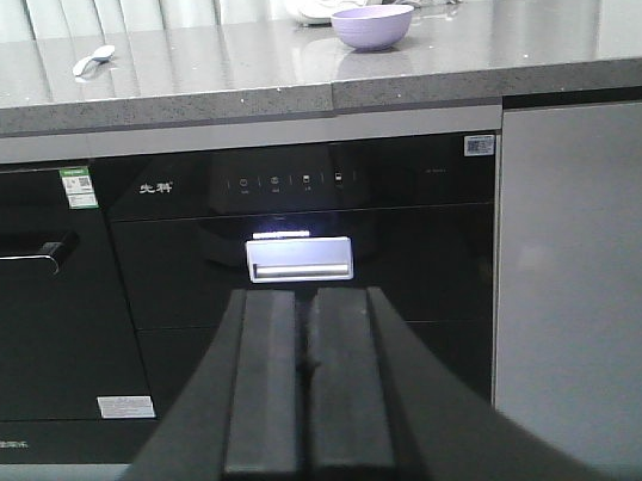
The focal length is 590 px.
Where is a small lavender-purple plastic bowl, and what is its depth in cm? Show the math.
Location: (370, 28)
Opposite edges: (333, 28), (408, 28)
Span in the image = 408 - 333 = 75 px
Actual span ≈ 11.8 cm
Distance from the camera = focal length × actual span / span in the image = 590 × 11.8 / 75 = 92.8 cm
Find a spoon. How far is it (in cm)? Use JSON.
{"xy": [103, 54], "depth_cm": 109.9}
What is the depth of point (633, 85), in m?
0.772
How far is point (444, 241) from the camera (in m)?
0.894
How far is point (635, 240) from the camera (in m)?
0.862
